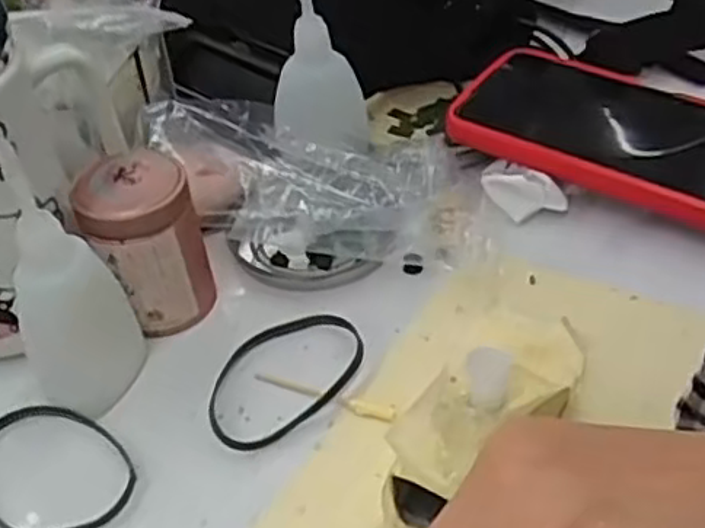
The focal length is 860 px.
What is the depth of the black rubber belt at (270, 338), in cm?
33.5
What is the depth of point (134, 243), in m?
0.332
